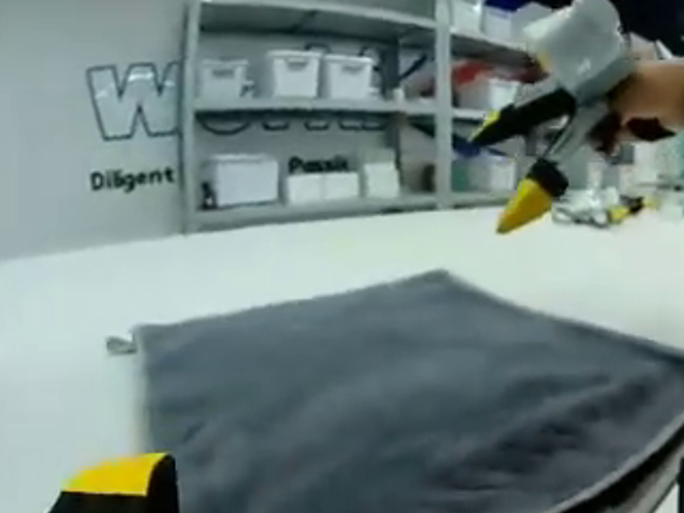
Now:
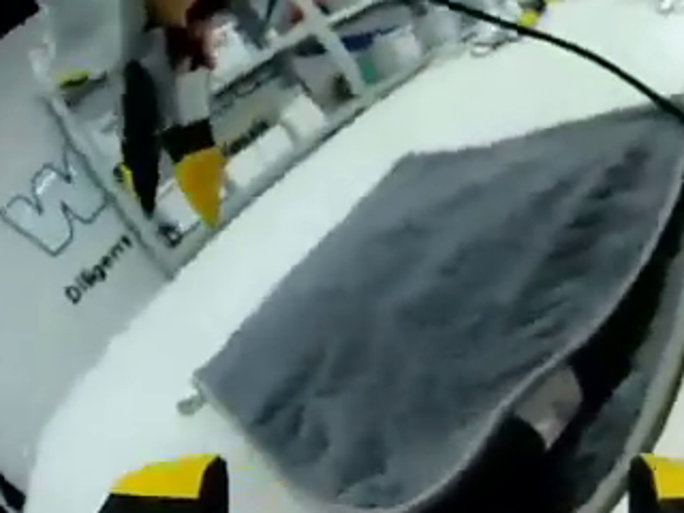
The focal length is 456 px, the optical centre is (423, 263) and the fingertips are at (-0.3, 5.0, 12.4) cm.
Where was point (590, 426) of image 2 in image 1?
out of view
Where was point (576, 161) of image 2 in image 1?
[581, 369]
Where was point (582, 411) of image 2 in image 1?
out of view
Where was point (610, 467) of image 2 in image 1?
out of view
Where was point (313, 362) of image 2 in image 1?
[242, 392]
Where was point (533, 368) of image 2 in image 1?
out of view
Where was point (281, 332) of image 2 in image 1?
[236, 348]
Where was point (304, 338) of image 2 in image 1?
[251, 368]
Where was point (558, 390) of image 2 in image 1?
out of view
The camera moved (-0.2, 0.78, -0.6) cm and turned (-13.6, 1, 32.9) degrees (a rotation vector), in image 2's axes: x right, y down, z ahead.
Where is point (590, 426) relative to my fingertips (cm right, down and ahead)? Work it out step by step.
Same point in image 1: out of view, so can't triangulate
Depth by eye ≈ 14.3 cm
Right of the camera ≈ 5.8 cm
Down from the camera ≈ 5.7 cm
From the fingertips = (right, down, depth) − fingertips = (5.8, 5.7, 14.3) − (-0.3, 5.0, 12.4) = (6.1, 0.7, 1.9) cm
Would the fingertips close on that exact spot? no
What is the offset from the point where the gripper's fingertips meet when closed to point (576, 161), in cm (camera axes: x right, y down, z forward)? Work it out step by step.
Same point in image 1: (581, 369)
Lens distortion: small
With the camera's turn undone = (581, 369) rotated by (13.6, -1, -32.9) degrees = (574, 165)
Shift in y = 165 − 161 = 4 px, too small to triangulate
Depth by eye ≈ 29.2 cm
Right of the camera ≈ 10.4 cm
Down from the camera ≈ -6.9 cm
From the fingertips = (right, down, depth) − fingertips = (10.4, -6.9, 29.2) − (-0.3, 5.0, 12.4) = (10.7, -11.9, 16.8) cm
Would the fingertips close on that exact spot? no
